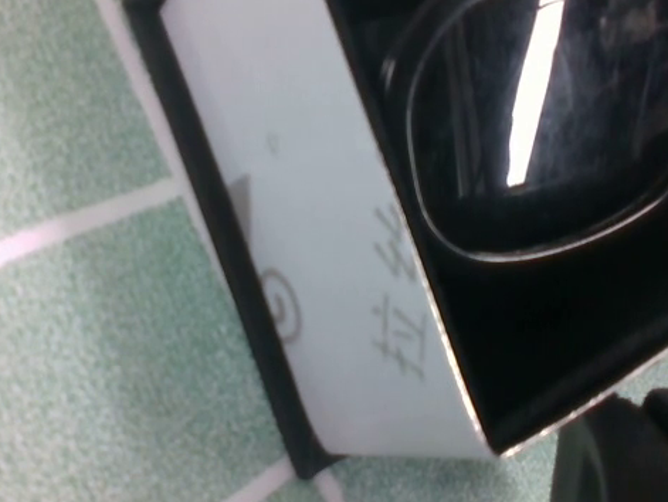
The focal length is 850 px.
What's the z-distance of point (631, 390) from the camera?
14.7 cm
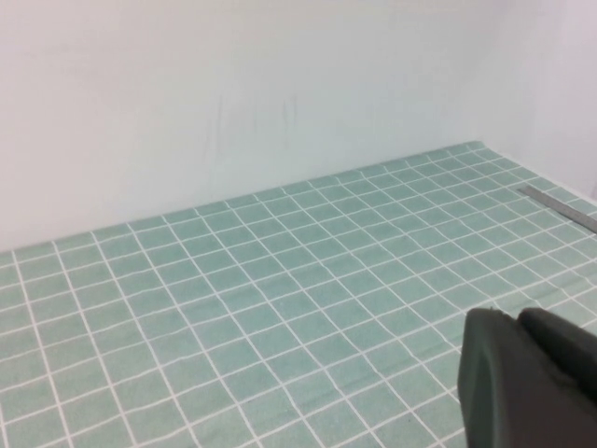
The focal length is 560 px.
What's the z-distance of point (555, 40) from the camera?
97.0 cm
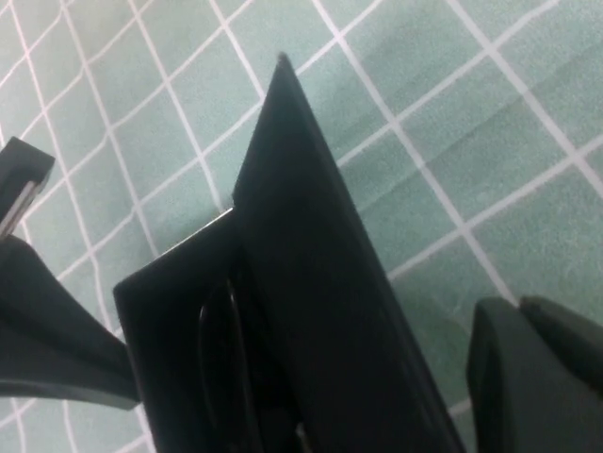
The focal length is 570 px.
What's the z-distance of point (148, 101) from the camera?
29.5 cm
